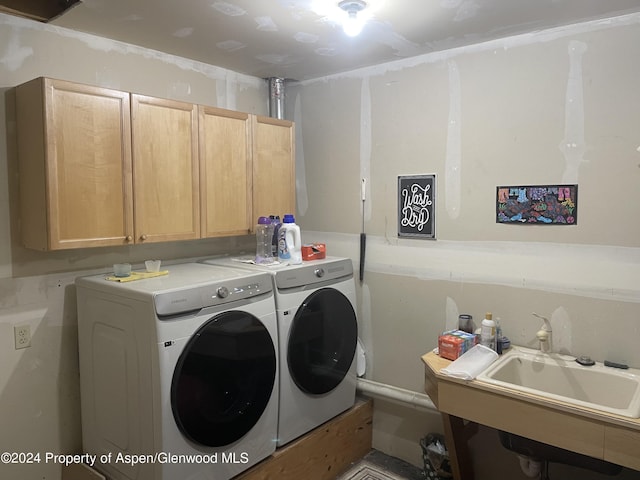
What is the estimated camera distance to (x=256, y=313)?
2.16 meters

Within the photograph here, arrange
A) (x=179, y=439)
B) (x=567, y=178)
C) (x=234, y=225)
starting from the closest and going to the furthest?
1. (x=179, y=439)
2. (x=567, y=178)
3. (x=234, y=225)

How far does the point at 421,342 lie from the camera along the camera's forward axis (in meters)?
2.76

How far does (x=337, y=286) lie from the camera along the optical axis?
2682 mm

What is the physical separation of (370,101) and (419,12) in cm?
90

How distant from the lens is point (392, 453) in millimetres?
2922

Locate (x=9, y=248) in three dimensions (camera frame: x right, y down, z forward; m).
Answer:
(-1.40, 0.04, 2.07)

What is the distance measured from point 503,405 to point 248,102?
2.36 m

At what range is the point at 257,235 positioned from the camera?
272 centimetres

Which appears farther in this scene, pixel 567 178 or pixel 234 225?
pixel 234 225

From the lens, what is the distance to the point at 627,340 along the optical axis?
2107 millimetres

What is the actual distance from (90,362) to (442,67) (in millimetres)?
2389

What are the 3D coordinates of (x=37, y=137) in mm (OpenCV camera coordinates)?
(-1188, -431, 1923)

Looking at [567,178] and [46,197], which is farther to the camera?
[567,178]

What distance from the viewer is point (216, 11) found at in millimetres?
2000

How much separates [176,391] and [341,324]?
115cm

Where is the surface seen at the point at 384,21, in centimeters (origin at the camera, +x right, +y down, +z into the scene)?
(30, -101, 212)

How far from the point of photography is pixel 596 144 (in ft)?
7.02

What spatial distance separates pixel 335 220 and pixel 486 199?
1022 mm

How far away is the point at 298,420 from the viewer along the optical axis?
241 cm

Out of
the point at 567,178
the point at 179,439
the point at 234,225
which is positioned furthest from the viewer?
the point at 234,225

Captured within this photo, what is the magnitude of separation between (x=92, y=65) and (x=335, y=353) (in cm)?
202
